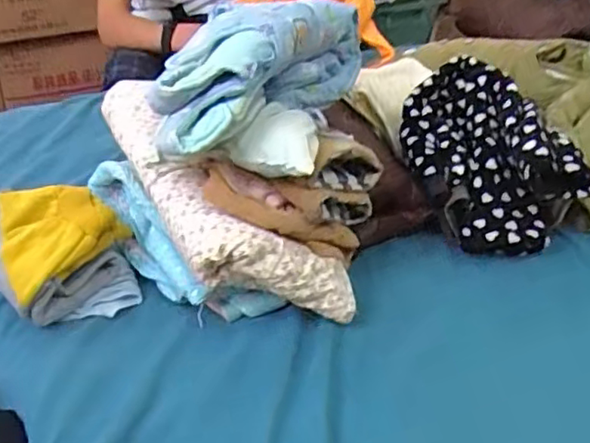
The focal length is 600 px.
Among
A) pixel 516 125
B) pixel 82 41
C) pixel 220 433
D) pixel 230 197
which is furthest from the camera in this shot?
pixel 82 41

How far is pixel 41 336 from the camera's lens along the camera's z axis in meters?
0.615

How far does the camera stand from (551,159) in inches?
28.60

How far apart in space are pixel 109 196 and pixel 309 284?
29.5 centimetres

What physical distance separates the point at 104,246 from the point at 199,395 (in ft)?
0.625

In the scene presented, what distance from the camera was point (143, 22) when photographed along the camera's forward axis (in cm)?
137.8

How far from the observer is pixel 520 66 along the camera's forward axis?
98.6 cm

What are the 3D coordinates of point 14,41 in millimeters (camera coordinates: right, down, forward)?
(-779, -502, 1599)

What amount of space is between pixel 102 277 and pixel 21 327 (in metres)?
0.101

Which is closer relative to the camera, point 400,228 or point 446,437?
point 446,437

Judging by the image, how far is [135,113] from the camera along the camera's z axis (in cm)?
75.7

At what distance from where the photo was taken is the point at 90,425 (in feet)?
1.762

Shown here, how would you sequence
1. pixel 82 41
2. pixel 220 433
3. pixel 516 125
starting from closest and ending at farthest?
pixel 220 433, pixel 516 125, pixel 82 41

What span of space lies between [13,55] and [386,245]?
1.326 meters

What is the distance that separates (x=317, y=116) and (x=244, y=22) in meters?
0.142

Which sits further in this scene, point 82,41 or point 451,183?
point 82,41

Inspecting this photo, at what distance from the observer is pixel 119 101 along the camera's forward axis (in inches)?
29.97

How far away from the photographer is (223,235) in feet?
1.891

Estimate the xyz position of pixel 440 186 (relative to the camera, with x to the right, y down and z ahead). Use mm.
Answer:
(175, -43, 774)

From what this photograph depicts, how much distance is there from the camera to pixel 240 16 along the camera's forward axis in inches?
24.59

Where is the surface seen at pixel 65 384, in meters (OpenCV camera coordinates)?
(-0.229, 0.162, 0.574)

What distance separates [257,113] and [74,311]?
0.289 meters

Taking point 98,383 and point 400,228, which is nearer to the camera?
point 98,383
